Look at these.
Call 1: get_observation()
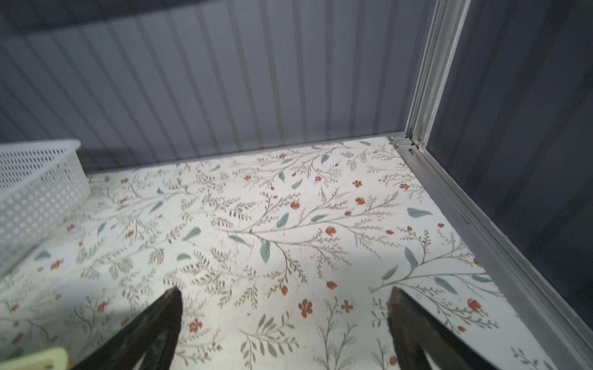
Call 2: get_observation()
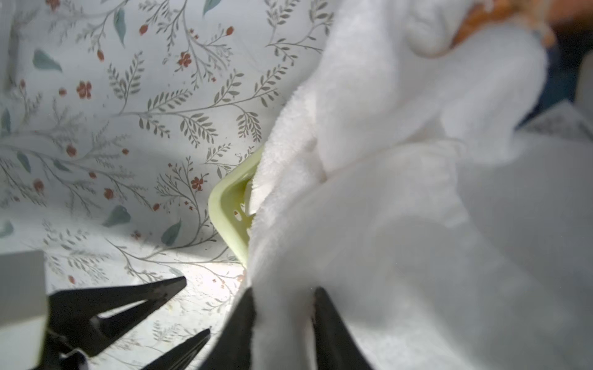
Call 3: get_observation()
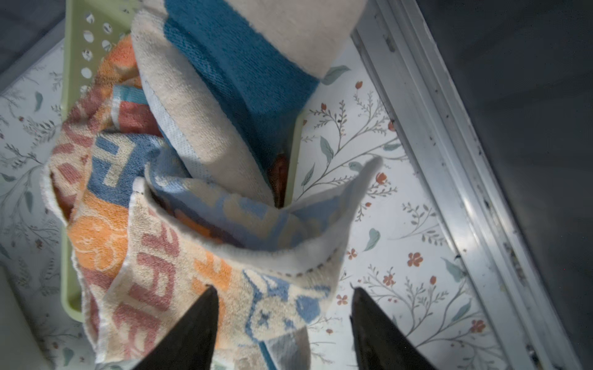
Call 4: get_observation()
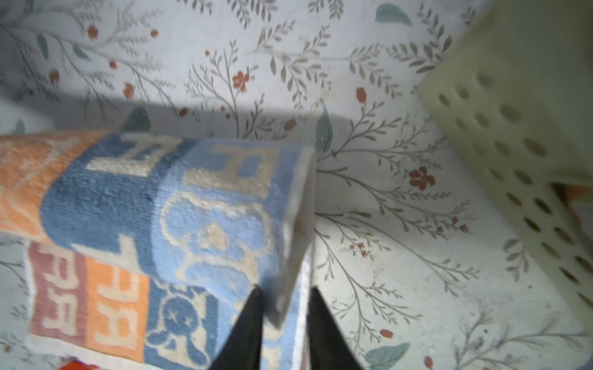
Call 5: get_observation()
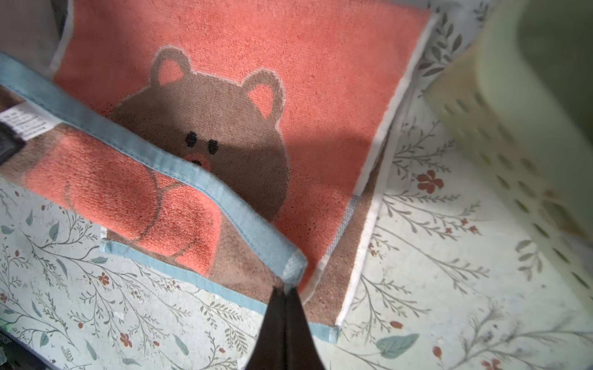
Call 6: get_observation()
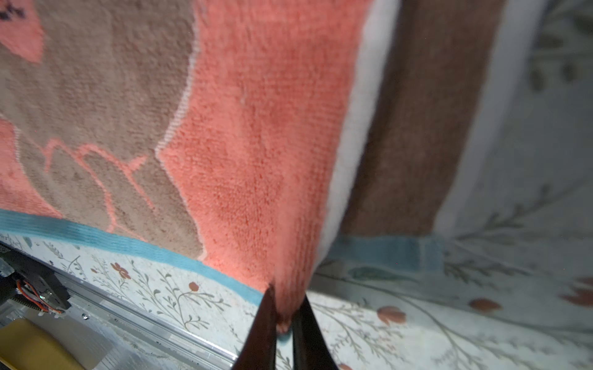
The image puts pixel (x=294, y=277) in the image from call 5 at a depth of nine centimetres.
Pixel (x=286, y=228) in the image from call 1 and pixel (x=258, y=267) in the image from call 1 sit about seven centimetres from each other.
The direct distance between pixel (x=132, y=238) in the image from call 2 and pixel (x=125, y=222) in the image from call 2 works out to two centimetres.
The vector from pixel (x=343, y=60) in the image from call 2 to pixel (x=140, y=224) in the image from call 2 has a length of twenty-four centimetres.
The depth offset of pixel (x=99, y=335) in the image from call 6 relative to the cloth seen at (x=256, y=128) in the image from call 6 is twenty-four centimetres.
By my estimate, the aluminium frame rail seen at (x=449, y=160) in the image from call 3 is twenty-four centimetres from the camera.
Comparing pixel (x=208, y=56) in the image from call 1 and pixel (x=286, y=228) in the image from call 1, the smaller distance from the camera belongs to pixel (x=286, y=228) in the image from call 1.
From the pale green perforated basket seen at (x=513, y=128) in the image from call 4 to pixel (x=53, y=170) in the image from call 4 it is twenty-one centimetres.
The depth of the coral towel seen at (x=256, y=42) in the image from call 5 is fourteen centimetres.
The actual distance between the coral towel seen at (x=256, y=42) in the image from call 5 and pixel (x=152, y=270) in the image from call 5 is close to twenty-three centimetres.
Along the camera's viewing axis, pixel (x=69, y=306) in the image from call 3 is twenty centimetres out.
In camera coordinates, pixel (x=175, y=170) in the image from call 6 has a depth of eight centimetres.
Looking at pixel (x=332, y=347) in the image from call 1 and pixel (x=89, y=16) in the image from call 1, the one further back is pixel (x=89, y=16) in the image from call 1.
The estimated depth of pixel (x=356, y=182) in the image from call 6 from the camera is seven centimetres.
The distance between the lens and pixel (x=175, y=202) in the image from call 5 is fourteen centimetres.
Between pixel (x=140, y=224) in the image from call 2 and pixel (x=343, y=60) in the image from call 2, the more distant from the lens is pixel (x=140, y=224) in the image from call 2.
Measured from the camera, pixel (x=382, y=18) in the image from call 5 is twelve centimetres away.
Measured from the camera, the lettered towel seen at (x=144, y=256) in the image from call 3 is eighteen centimetres away.
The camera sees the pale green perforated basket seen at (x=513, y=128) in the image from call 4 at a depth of eight centimetres.
